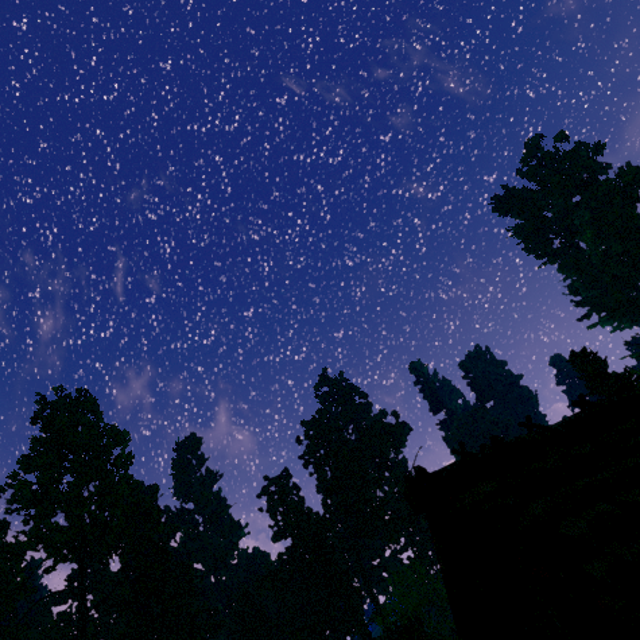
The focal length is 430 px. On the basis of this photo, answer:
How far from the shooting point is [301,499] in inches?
2667

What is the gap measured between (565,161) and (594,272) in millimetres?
20439

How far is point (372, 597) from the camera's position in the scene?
5613cm

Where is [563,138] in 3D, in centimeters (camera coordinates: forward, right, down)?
(7837, 4263, -3160)

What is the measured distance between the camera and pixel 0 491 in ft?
154

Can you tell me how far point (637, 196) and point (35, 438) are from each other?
95.1m

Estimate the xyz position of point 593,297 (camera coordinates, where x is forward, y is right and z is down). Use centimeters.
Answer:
(7739, 4798, -368)

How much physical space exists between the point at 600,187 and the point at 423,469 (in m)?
78.4

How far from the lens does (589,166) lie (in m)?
75.5

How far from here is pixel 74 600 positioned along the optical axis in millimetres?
63211

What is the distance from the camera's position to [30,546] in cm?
4544

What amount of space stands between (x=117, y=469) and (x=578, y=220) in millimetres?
81813

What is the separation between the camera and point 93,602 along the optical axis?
49930 mm

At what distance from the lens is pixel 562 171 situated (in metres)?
81.0

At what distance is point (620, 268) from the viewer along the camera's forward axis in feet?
224

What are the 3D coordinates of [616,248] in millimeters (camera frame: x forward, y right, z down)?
(70641, 47176, -11086)
